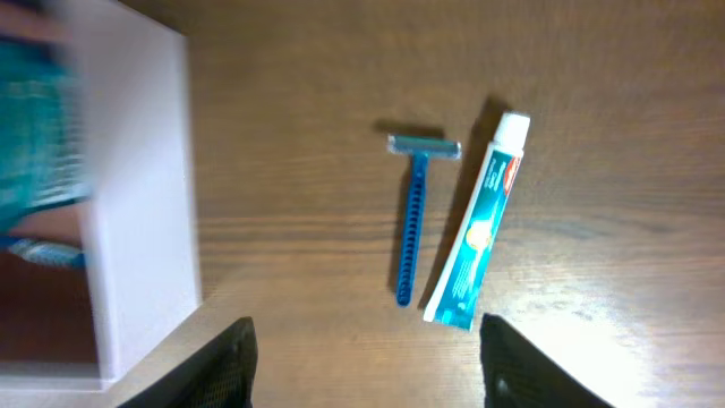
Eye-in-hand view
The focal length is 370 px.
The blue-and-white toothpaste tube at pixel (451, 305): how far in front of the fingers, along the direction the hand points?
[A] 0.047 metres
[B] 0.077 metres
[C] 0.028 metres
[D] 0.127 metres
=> [D] 0.127 metres
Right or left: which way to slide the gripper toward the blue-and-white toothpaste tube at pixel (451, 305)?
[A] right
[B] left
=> [A] right
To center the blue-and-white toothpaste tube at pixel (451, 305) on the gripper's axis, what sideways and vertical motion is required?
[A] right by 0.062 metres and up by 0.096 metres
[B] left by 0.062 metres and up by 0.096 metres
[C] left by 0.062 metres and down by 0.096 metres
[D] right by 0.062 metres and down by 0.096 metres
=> [D] right by 0.062 metres and down by 0.096 metres
